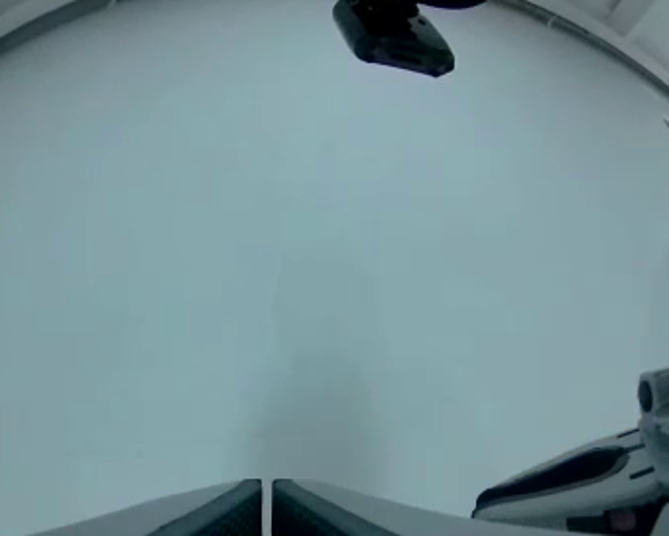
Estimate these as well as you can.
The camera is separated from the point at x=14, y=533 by 196 millimetres.
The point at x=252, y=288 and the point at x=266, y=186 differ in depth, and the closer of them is the point at x=252, y=288.
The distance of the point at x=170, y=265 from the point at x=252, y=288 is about 165 millimetres.
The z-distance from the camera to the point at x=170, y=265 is 500 millimetres.
